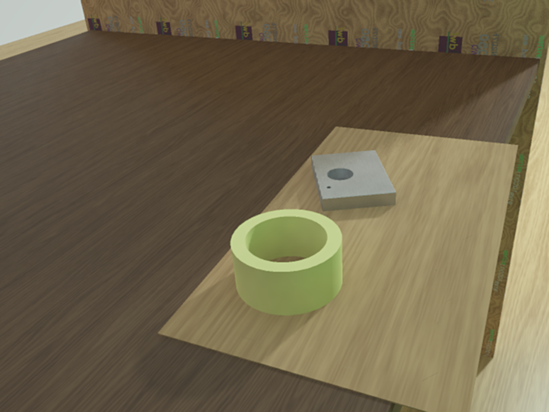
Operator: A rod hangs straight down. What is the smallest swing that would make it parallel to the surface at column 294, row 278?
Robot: 0°
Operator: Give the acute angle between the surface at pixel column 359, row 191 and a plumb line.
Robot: 88°
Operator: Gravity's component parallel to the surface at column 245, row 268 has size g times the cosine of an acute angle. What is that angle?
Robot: 0°
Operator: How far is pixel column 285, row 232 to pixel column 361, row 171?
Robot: 174 mm
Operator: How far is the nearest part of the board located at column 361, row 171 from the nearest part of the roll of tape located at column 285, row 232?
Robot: 78 mm
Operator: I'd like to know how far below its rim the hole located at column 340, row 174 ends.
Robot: 13 mm
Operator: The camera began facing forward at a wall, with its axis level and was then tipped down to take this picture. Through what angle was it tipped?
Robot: 30°
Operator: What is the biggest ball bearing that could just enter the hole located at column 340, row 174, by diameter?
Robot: 32 mm
